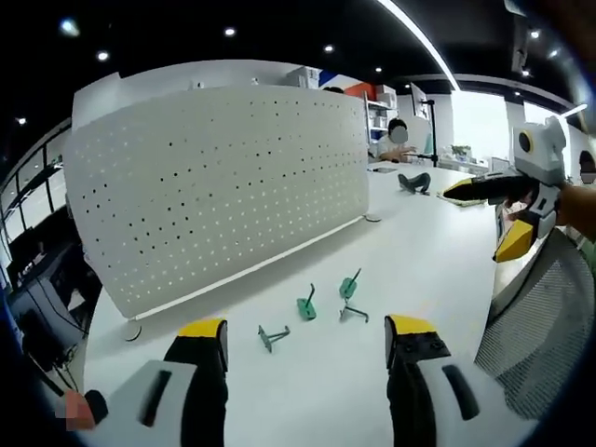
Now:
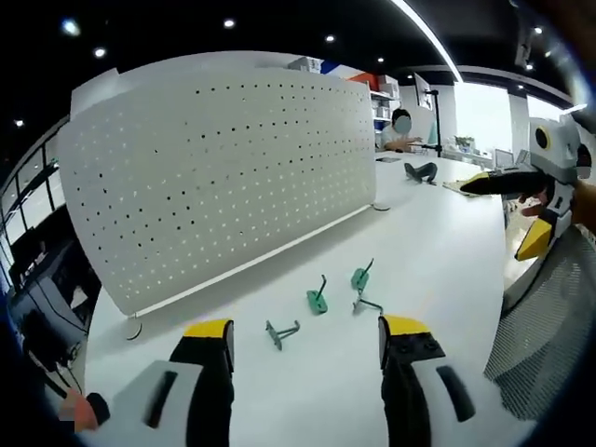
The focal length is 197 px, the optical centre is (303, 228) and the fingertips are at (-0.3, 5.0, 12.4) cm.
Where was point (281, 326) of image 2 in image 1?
[271, 330]
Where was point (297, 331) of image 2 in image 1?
[287, 336]
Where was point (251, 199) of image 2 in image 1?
[247, 212]
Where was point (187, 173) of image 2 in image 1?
[187, 186]
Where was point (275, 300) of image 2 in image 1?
[266, 307]
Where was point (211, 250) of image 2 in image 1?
[209, 258]
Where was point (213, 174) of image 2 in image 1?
[212, 187]
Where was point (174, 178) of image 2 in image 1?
[174, 190]
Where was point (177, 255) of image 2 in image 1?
[176, 263]
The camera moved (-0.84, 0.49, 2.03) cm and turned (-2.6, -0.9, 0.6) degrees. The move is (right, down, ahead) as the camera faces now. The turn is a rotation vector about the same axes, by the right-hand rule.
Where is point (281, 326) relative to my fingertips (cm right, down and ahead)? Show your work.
Same point in image 1: (271, 330)
Lens distortion: small
With the camera's turn undone = (271, 330) rotated by (2.6, 0.9, -0.6) degrees = (276, 319)
Shift in y = 319 − 326 = -7 px, too small to triangulate
Depth by eye ≈ 24.6 cm
Right of the camera ≈ -3.0 cm
Down from the camera ≈ 13.6 cm
Offset = (right, down, depth) − fingertips = (-3.0, 13.6, 24.6) − (-0.3, 5.0, 12.4) = (-2.7, 8.6, 12.2) cm
Would the fingertips close on that exact spot? no
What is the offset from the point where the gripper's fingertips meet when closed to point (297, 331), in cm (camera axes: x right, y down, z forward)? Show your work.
Same point in image 1: (287, 336)
Lens distortion: too large to triangulate
Depth by eye ≈ 23.5 cm
Right of the camera ≈ -0.7 cm
Down from the camera ≈ 13.7 cm
Offset = (right, down, depth) − fingertips = (-0.7, 13.7, 23.5) − (-0.3, 5.0, 12.4) = (-0.4, 8.7, 11.1) cm
Would the fingertips close on that exact spot? no
